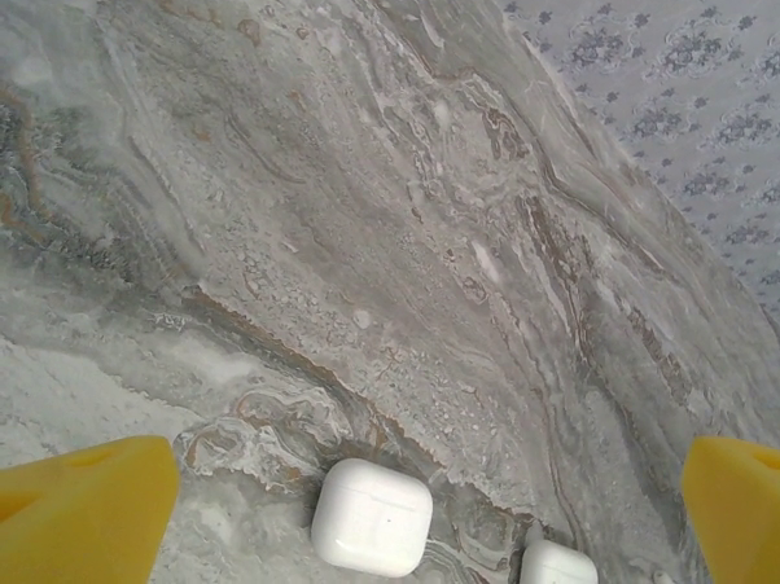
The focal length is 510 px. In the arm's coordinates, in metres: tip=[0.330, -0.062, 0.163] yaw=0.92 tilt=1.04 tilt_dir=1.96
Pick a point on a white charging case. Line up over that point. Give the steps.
White charging case: at (372, 516)
Going straight down, the gripper lands at: (178, 473)
Error right in the image ≈ 0.081 m
Error up in the image ≈ -0.017 m
Image right, in the arm's axes = (cos(yaw), sin(yaw)) = (cos(0.92), sin(0.92)) = (0.606, 0.796)
Image up, in the arm's axes = (-sin(yaw), cos(yaw)) = (-0.796, 0.606)
Move = error right * image right + error up * image up = 0.081 * (0.606, 0.796) + (-0.017) * (-0.796, 0.606) = (0.063, 0.054) m
Goal = tip + move = (0.330, -0.062) + (0.063, 0.054) = (0.393, -0.008) m
Length of the move = sqrt(0.063^2 + 0.054^2) = 0.083 m
Already lined up (within 0.02 m)? 0.083 >= 0.02, so no
